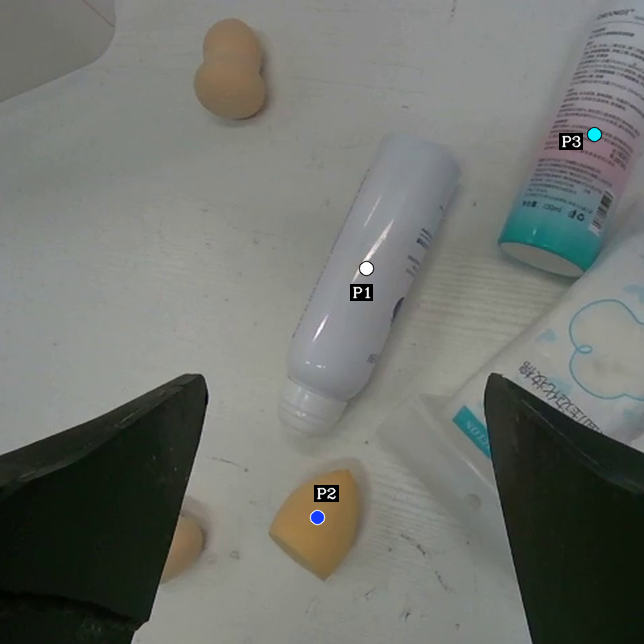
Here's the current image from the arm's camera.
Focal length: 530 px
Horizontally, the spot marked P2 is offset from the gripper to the left.
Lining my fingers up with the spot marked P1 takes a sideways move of 0.6 cm right.
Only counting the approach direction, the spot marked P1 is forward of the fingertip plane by 9.7 cm.
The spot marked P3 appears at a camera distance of 22.6 cm.
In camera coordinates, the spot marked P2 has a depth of 25.2 cm.
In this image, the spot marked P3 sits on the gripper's right.
